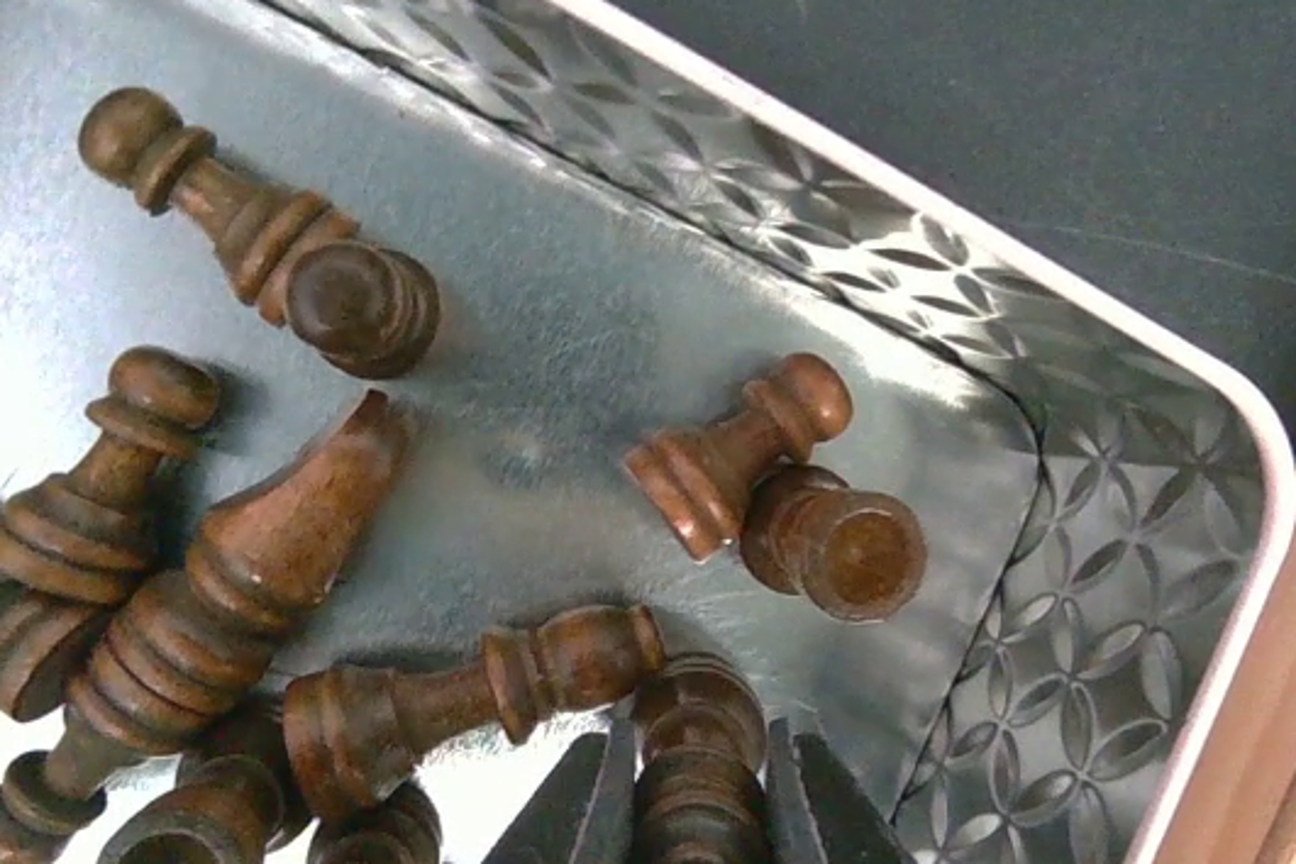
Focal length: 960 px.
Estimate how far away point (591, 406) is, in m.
0.122
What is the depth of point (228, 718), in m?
0.110
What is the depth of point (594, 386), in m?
0.122
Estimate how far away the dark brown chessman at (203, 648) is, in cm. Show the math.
Actual size ≈ 1.5 cm
Endpoints: (137, 590), (247, 687)
Size in the image = √((247 - 137)² + (687 - 590)²) = 147 px
Distance from the camera = focal length · actual size / size in the image = 960 · 1.5 / 147 = 9.8 cm
